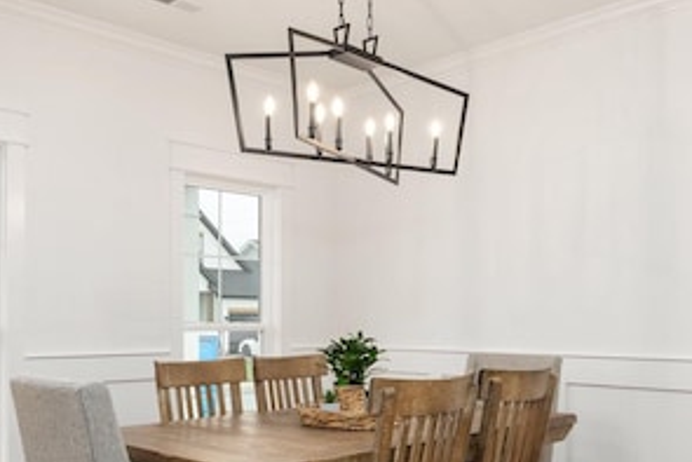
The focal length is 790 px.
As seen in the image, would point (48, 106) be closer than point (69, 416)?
No

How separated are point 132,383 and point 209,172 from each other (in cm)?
132

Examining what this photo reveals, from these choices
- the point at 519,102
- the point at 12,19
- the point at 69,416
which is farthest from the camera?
the point at 519,102

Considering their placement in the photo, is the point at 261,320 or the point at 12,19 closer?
the point at 12,19

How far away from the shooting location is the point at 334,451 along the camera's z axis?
2.32 meters

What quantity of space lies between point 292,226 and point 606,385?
6.81ft

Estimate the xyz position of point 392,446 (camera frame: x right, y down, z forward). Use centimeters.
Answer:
(13, 61, 223)

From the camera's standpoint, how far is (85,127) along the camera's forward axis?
3963mm

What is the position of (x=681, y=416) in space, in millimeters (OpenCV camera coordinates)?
(1524, 872, 3844)

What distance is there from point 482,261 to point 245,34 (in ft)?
5.93

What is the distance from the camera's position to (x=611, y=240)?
416 cm

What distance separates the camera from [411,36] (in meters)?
4.51

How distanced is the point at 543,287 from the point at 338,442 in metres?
2.17

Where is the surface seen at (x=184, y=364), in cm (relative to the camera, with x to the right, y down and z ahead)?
(-67, 55, 314)

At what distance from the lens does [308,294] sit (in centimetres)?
512

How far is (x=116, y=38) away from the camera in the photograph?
4.14 metres

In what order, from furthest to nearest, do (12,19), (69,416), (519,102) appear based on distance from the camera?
1. (519,102)
2. (12,19)
3. (69,416)

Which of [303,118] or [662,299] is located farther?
[303,118]

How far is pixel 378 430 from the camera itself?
2.20 m

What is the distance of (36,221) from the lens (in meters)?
3.68

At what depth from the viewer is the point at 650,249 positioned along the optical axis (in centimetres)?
403

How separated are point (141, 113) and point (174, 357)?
1.34 meters

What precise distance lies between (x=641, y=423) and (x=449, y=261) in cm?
137
